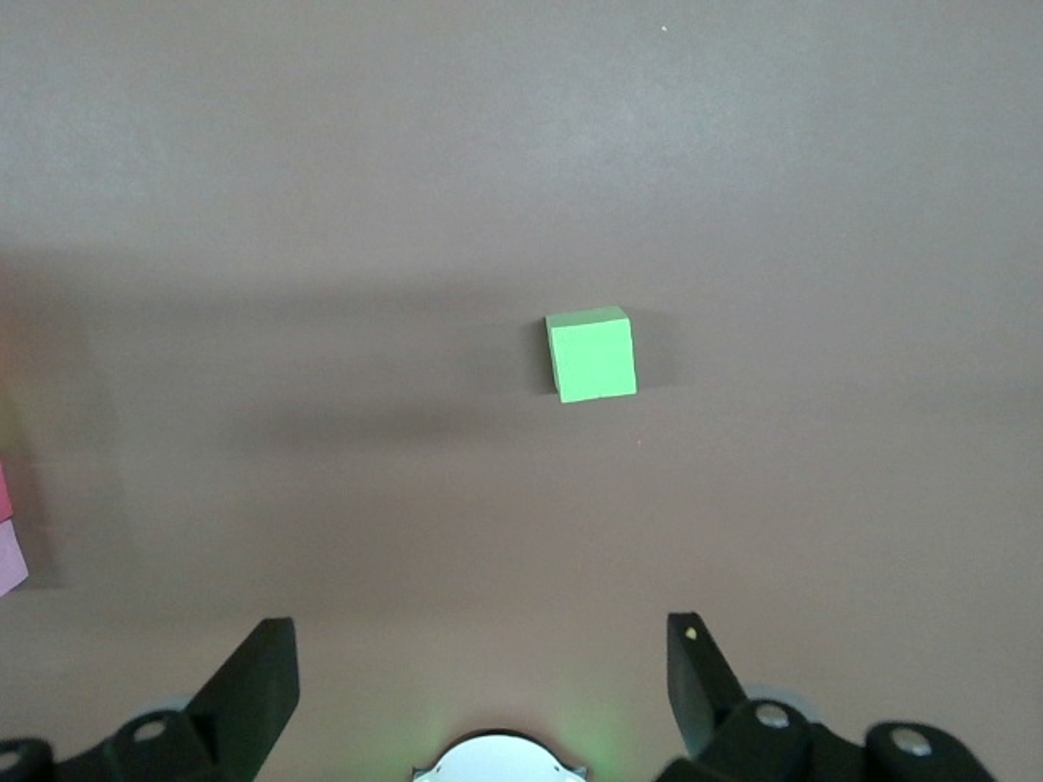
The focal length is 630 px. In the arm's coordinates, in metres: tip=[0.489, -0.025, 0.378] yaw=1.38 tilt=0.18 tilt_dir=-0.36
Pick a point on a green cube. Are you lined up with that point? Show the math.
Green cube: pixel (592, 352)
Spot straight below the gripper: (521, 332)
Error right in the image ≈ 0.055 m
Error up in the image ≈ -0.006 m
Image right, in the arm's axes = (cos(yaw), sin(yaw)) = (cos(1.38), sin(1.38)) = (0.190, 0.982)
Image up, in the arm's axes = (-sin(yaw), cos(yaw)) = (-0.982, 0.190)
Move = error right * image right + error up * image up = 0.055 * (0.190, 0.982) + (-0.006) * (-0.982, 0.190) = (0.016, 0.053) m
Goal = tip + move = (0.489, -0.025) + (0.016, 0.053) = (0.505, 0.028) m
Distance to move = sqrt(0.016^2 + 0.053^2) = 0.055 m
Lined up (within 0.02 m)? 0.055 >= 0.02, so no
